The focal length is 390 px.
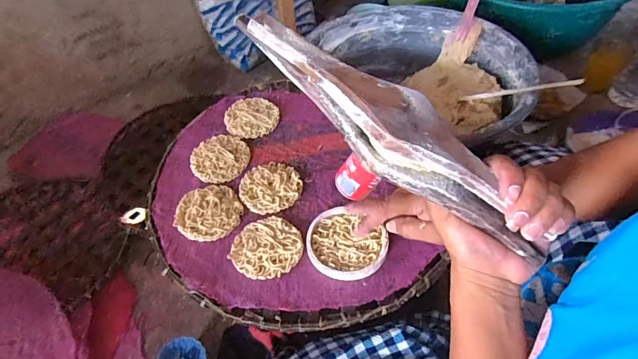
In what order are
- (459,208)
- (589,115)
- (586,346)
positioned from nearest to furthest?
(586,346) < (459,208) < (589,115)

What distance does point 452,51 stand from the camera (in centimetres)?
80.5

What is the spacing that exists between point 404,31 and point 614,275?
2.374 feet

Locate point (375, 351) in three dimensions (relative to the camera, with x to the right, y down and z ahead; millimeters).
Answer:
(62, 188, 425)

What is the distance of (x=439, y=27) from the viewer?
0.839m

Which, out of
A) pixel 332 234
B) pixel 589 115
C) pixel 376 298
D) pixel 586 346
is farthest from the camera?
pixel 589 115

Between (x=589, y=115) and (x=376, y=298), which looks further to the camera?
(x=589, y=115)

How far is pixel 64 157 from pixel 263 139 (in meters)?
0.558

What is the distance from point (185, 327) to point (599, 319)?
1.716 ft

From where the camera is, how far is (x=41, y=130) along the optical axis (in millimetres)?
884

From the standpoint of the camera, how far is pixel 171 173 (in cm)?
49.7

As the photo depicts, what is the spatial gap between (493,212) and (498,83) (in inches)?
20.27

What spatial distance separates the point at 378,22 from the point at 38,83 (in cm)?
75.9

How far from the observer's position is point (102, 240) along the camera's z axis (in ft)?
2.243

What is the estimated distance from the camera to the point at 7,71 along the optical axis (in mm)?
800

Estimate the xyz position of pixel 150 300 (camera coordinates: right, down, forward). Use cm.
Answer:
(-27.4, 19.6, 62.1)

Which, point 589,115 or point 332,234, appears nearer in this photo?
point 332,234

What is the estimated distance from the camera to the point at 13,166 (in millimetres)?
813

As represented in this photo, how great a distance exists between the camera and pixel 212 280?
1.315ft

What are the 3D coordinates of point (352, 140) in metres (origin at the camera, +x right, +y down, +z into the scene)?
(0.025, -0.028, 0.287)

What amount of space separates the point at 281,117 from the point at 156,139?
393mm

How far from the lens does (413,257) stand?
0.416 m

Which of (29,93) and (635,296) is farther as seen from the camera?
(29,93)
